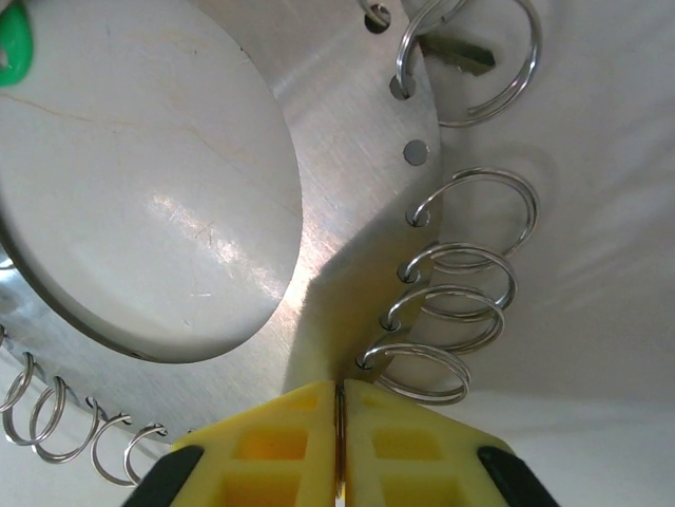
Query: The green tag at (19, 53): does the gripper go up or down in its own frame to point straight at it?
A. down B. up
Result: B
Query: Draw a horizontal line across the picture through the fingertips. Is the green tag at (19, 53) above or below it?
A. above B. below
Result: A
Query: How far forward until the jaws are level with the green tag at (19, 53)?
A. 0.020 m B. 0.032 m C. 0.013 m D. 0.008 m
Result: B
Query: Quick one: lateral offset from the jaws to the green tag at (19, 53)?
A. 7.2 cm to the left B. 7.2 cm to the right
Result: A
